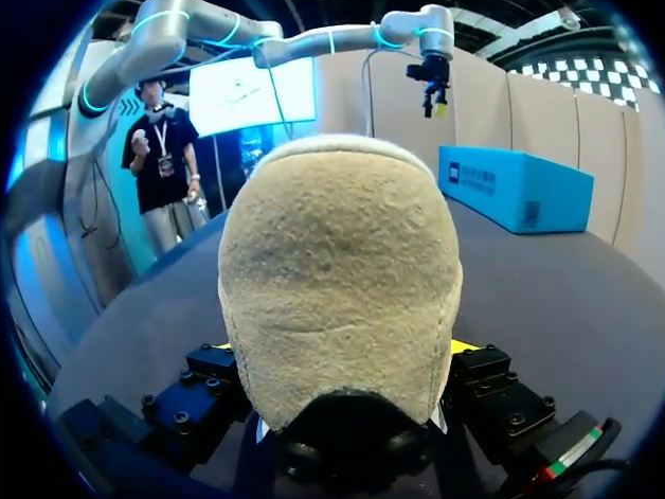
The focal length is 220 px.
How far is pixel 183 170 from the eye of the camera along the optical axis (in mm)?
1055

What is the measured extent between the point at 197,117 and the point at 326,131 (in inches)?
43.67

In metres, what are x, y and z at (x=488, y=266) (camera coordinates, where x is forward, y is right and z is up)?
(0.212, 0.181, -0.019)

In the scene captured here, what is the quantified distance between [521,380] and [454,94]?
194.5 cm

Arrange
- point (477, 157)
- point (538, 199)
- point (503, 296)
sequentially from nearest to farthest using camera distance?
1. point (503, 296)
2. point (538, 199)
3. point (477, 157)

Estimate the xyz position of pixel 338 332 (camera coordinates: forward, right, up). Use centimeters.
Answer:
(5.4, 0.1, -2.1)

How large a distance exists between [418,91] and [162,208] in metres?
1.957

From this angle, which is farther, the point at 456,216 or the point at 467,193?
the point at 467,193

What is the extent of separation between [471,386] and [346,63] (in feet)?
6.948

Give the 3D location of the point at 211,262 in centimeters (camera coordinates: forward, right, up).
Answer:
(29.2, -17.8, -1.8)

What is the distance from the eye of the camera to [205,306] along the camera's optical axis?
196 millimetres

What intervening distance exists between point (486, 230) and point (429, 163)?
1524mm

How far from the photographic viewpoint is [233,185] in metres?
1.924

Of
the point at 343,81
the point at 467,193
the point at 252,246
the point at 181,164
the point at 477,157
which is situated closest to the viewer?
the point at 252,246

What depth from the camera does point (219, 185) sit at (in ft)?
5.776

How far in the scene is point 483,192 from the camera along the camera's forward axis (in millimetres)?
370

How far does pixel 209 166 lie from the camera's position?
163.1 centimetres

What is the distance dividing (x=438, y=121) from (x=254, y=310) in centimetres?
189.4

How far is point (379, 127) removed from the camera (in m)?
1.593

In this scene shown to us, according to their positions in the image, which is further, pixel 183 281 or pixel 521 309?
pixel 183 281

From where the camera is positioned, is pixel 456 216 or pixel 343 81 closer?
pixel 456 216

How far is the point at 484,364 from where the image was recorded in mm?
60

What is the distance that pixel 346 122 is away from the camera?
5.432 ft
